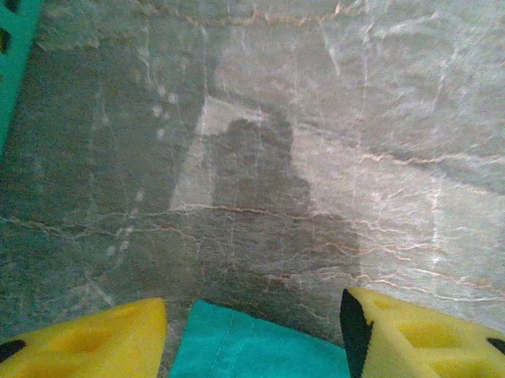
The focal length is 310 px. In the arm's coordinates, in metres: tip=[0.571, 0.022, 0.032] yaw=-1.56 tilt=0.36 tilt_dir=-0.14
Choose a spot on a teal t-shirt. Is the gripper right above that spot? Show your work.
Teal t-shirt: pixel (252, 354)
Going straight down, the gripper lands at: (250, 287)
Gap right in the picture ≈ 0.001 m
Gap up in the picture ≈ -0.024 m
Picture right, in the arm's axes = (cos(yaw), sin(yaw)) = (cos(-1.56), sin(-1.56)) = (0.011, -1.000)
Picture up, in the arm's axes = (-sin(yaw), cos(yaw)) = (1.000, 0.011)
Move = gap right · picture right + gap up · picture up = 0.001 · (0.011, -1.000) + (-0.024) · (1.000, 0.011) = (-0.024, -0.001) m
New position = tip + move = (0.571, 0.022) + (-0.024, -0.001) = (0.547, 0.021) m
Length of the move = √((-0.024)² + (-0.001)²) = 0.024 m
Lined up (within 0.02 m)? 0.024 ≥ 0.02, so no
